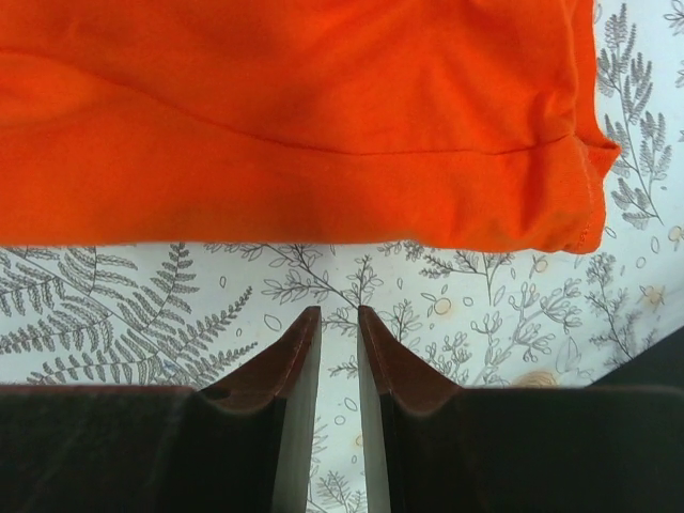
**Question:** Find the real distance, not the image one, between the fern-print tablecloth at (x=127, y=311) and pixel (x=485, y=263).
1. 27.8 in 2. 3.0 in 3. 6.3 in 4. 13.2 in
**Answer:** 3

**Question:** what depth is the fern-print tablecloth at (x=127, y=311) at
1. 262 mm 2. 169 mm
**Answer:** 2

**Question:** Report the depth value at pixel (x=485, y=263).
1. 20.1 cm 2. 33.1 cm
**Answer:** 1

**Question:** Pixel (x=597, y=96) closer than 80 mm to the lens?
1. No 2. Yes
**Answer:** 1

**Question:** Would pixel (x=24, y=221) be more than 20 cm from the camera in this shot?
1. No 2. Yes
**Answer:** 1

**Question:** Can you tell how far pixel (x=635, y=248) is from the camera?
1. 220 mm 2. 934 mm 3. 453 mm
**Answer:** 1

